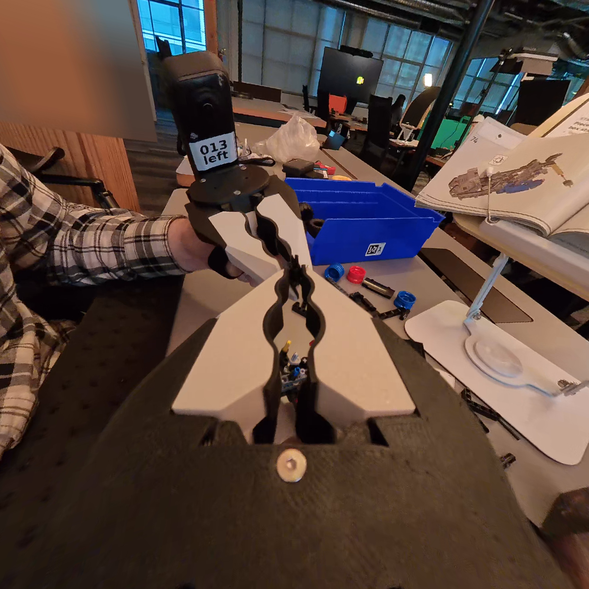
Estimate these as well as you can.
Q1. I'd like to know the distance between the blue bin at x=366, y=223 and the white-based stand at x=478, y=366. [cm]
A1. Approximately 27.8 centimetres.

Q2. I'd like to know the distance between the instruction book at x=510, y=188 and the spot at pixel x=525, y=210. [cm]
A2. Approximately 5.0 centimetres.

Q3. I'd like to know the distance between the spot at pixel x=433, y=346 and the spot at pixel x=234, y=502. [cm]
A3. Approximately 38.4 centimetres.

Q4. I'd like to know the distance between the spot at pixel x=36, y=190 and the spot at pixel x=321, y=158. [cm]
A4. Approximately 104.1 centimetres.

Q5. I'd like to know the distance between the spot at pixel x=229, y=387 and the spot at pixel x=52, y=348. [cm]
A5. Approximately 32.7 centimetres.

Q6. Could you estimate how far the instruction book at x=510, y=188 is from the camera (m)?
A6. The depth is 0.292 metres.

